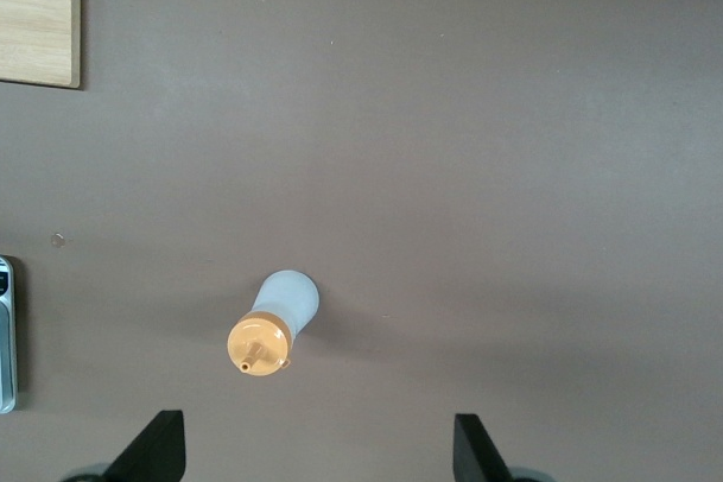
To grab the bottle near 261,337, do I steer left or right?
Left

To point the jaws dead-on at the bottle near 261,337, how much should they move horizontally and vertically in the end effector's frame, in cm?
Left 6.5 centimetres, then down 3.6 centimetres

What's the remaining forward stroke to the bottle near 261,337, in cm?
22.5 centimetres

